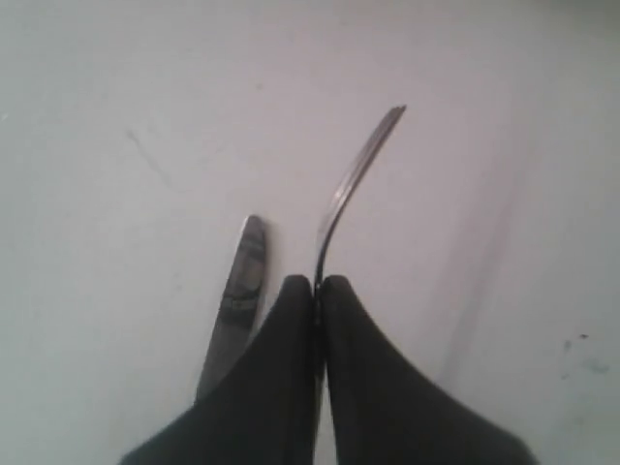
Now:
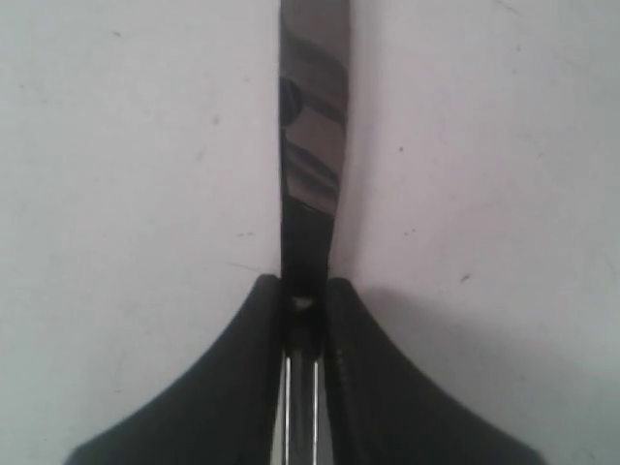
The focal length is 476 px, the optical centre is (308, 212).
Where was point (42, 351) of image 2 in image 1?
[72, 438]
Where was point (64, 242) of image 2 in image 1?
[97, 378]
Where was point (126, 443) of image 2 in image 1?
on the gripper
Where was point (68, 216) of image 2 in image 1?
[102, 364]
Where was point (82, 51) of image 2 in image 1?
[128, 282]
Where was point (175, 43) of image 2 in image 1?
[172, 280]
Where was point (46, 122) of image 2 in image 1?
[103, 314]
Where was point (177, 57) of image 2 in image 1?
[171, 287]
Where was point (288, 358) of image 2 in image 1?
on the gripper
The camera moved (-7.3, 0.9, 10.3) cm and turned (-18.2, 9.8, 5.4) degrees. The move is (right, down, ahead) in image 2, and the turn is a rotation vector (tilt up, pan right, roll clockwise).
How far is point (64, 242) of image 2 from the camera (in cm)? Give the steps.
Match in image 1: (97, 378)
Lens distortion: small
Without the rotation = (97, 378) rotated by (18.2, -9.8, -5.4) degrees = (19, 251)
Disparity in x = 19 - 64 = -45 px
Pixels from centre = 19 - 308 = -289 px
Depth = (focal length · move right - pixels from centre · move ahead) / disparity = (476 · (-7.3) - (-289) · 10.3) / (-45) = (-3474.8 - (-2976.7)) / (-45) = -498.1 / (-45) = 11.1 cm
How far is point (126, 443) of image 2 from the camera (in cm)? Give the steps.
Match in image 1: it moves with the camera, so can't triangulate
Estimated depth ≈ 6.3 cm
